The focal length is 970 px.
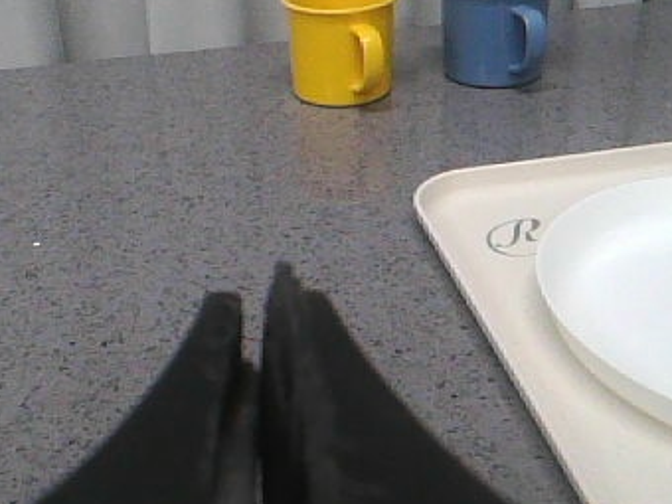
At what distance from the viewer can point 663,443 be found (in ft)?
1.145

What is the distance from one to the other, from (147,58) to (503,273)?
1.293ft

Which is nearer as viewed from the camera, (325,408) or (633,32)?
(325,408)

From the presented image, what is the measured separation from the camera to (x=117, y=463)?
80 mm

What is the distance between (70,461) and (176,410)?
27.7 centimetres

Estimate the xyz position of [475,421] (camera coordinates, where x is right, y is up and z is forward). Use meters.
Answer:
(0.050, -0.060, 0.363)

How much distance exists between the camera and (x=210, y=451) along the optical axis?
82 millimetres

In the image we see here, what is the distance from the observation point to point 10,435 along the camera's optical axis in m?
0.362

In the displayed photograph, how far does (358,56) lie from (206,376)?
523 millimetres

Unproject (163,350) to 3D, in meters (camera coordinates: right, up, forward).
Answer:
(-0.072, -0.041, 0.405)

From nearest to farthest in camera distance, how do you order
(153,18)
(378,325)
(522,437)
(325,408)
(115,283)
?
(325,408), (522,437), (378,325), (115,283), (153,18)

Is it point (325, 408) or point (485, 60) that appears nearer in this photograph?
point (325, 408)

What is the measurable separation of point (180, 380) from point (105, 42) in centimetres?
68.1

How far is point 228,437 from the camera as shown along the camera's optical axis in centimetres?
8.9

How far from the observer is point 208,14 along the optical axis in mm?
729

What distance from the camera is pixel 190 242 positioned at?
481 mm

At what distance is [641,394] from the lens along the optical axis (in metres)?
0.352

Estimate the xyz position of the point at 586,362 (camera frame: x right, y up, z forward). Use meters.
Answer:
(0.092, -0.040, 0.375)

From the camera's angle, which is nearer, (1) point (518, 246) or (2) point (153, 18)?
(1) point (518, 246)

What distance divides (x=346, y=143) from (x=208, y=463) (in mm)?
505

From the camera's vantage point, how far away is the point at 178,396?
9.3 cm

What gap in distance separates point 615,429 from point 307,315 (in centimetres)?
27.0

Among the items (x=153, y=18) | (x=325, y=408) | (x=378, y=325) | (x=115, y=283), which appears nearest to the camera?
(x=325, y=408)
